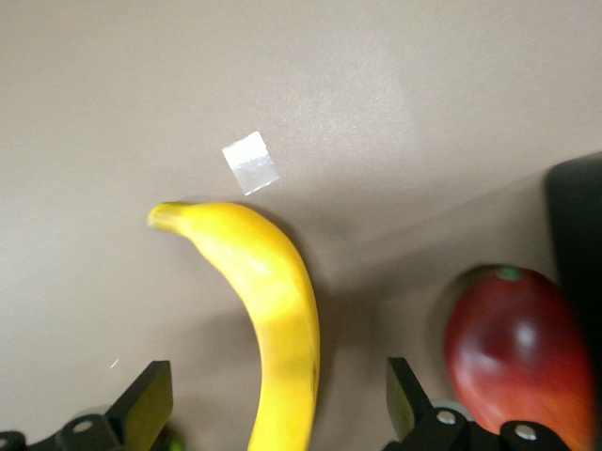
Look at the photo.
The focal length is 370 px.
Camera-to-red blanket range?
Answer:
I can't spot any red blanket.
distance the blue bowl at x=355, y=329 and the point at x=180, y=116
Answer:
This photo doesn't show any blue bowl.
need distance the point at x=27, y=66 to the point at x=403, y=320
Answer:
263 mm
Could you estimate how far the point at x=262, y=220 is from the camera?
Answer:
198 mm
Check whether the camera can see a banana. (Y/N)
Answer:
Y
